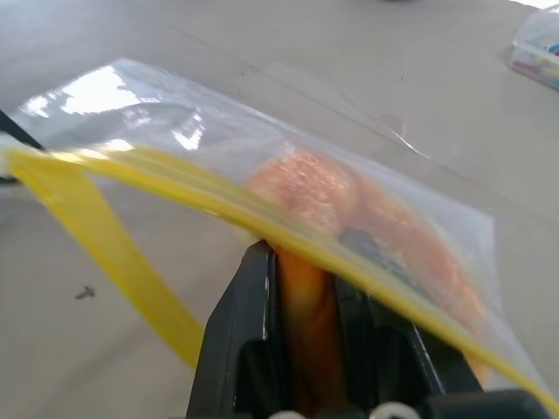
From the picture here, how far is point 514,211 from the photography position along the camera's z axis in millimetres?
203

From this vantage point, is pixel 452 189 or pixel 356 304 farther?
pixel 452 189

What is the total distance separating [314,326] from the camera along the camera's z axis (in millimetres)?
67

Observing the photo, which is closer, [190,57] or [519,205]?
[519,205]

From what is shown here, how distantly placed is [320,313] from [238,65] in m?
0.272

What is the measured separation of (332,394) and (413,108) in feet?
0.834

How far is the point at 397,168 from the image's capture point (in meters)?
0.221

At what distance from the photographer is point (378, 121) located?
0.836ft

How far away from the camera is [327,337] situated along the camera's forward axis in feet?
0.216

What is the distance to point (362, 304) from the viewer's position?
63 mm

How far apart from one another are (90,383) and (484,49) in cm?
42.9

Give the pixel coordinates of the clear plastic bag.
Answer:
[174, 131]

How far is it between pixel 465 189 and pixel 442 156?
3.1cm

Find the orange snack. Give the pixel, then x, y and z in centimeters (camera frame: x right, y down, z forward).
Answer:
(314, 196), at (0.9, -0.4, 9.0)

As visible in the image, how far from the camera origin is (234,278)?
70mm

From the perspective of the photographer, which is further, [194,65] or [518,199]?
[194,65]

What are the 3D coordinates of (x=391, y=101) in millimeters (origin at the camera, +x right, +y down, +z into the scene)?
(91, -87, 274)

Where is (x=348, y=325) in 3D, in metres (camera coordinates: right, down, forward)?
(0.013, 0.020, 0.061)

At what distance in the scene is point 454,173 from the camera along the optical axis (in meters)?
0.223
